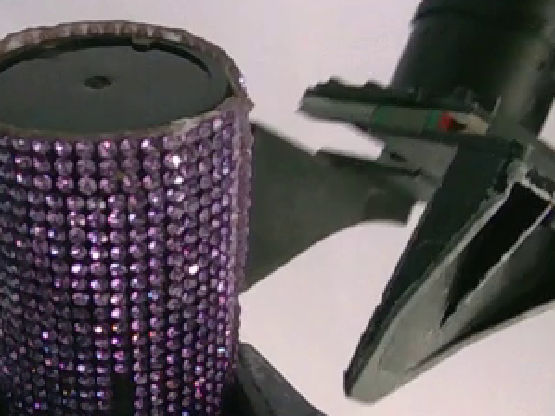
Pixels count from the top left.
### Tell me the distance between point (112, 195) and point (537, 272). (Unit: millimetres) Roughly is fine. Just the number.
213

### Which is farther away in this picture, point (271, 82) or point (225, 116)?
point (271, 82)

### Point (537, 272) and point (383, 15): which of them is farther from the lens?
point (383, 15)

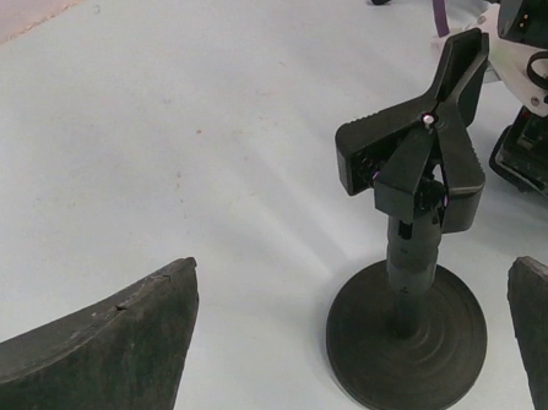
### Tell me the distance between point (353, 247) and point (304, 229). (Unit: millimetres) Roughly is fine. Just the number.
42

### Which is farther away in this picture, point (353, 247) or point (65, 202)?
point (65, 202)

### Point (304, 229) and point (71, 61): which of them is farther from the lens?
point (71, 61)

